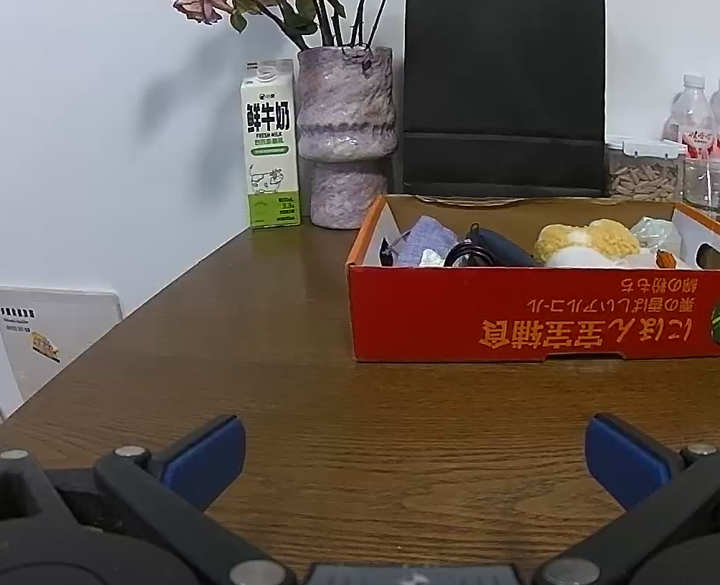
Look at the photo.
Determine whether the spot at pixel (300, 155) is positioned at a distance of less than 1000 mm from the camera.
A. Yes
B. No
A. Yes
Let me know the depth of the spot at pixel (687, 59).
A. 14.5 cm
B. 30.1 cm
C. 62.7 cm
C. 62.7 cm
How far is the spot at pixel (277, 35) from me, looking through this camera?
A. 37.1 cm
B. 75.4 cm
B. 75.4 cm
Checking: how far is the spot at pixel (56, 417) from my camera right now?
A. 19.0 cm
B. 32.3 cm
B. 32.3 cm
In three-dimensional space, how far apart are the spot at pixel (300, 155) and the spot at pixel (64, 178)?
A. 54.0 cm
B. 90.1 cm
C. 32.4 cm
A. 54.0 cm
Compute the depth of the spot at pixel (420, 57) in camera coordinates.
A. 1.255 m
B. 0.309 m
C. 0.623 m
C. 0.623 m
